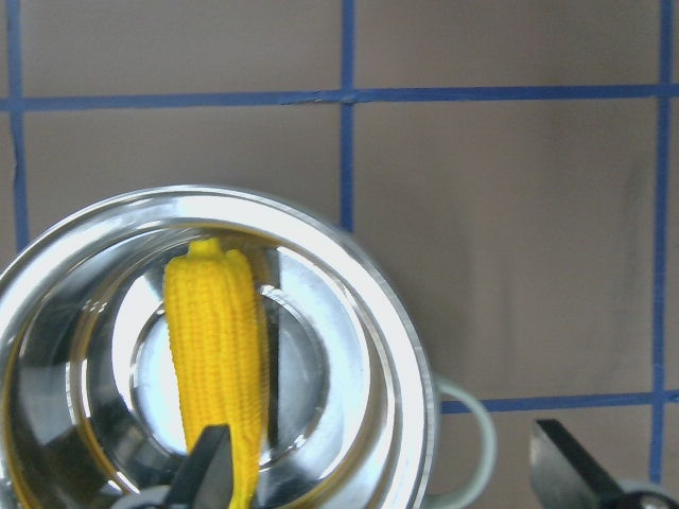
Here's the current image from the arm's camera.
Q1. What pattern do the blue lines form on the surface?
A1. The blue lines form a grid of rectangles.

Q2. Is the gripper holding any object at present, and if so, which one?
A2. The gripper does not appear to be holding anything, as its jaws are open and apart.

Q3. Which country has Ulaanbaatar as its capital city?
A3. Ulaanbaatar is the capital city of Mongolia.

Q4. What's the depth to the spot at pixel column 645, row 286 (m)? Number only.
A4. 0.38

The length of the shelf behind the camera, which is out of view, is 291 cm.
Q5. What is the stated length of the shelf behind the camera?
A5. 291 cm

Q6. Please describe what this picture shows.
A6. The picture shows a yellow toy-like ear of corn inside a shiny metal container with a pale curved handle, resting on a greyish-brown surface marked with blue lines, with dark gripper fingers at the lower edge.

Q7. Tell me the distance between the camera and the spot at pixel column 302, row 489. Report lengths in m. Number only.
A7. 0.33

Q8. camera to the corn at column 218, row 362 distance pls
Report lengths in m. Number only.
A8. 0.30

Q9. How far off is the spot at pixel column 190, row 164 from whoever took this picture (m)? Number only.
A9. 0.36

